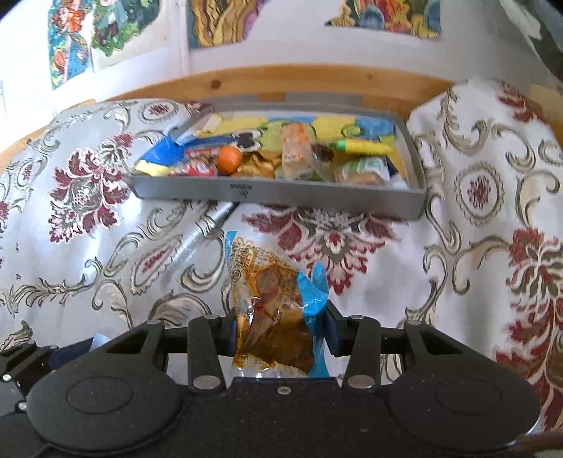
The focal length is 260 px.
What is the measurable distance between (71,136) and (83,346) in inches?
14.71

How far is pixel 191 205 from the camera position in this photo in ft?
1.026

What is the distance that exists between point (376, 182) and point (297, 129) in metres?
0.159

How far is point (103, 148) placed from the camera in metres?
0.327

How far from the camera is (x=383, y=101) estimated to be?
0.400m

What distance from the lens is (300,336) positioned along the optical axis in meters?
0.113

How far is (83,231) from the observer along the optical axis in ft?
0.898

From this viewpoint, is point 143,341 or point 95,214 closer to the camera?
point 143,341

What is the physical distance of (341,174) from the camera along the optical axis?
258mm

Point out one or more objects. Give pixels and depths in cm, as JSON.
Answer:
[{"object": "grey tray", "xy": [281, 192], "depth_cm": 26.1}, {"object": "small orange", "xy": [229, 159], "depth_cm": 30.5}, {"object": "silvery tube", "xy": [208, 225], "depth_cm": 27.0}, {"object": "wooden rail", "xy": [316, 81], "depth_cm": 40.4}]

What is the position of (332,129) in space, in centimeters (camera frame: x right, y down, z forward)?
(7.9, -18.8, 40.6)

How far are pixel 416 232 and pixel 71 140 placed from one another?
0.522 metres

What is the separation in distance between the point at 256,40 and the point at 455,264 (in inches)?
20.76

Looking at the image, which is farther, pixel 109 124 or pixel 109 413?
pixel 109 124

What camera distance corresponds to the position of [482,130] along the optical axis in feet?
0.774

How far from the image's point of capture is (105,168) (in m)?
0.315

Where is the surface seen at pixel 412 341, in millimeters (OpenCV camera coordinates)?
(42, 32, 75)

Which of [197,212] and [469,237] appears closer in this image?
[469,237]
